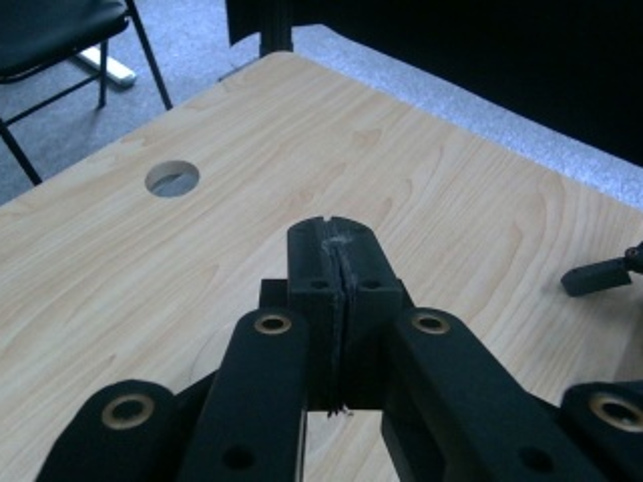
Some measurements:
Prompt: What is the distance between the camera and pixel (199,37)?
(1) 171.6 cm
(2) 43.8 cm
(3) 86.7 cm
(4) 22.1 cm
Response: 1

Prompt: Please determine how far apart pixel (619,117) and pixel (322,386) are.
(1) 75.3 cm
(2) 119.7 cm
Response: 2

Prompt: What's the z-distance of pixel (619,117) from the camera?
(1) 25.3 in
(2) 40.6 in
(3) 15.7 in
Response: 2

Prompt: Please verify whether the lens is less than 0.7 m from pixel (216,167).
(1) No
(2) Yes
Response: 2

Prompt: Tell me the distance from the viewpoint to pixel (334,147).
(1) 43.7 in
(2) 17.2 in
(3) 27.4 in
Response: 2

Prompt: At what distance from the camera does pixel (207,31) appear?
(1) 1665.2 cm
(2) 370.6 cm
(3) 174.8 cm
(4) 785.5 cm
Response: 3

